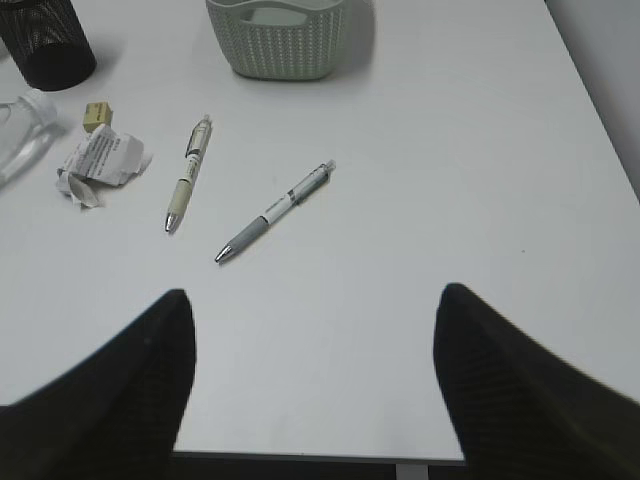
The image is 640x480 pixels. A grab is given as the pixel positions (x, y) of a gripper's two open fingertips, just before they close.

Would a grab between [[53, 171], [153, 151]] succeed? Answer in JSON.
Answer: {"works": true}

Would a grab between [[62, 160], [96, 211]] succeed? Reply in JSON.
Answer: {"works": true}

